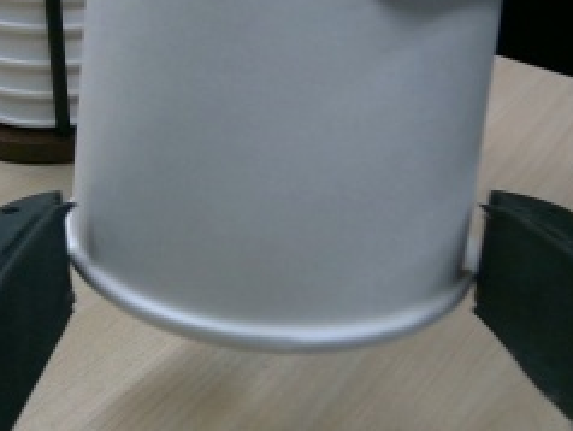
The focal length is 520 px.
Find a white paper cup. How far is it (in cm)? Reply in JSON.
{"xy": [285, 87], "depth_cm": 7.6}
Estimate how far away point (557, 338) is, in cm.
7.3
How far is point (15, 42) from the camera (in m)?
0.226
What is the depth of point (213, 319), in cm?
9.2
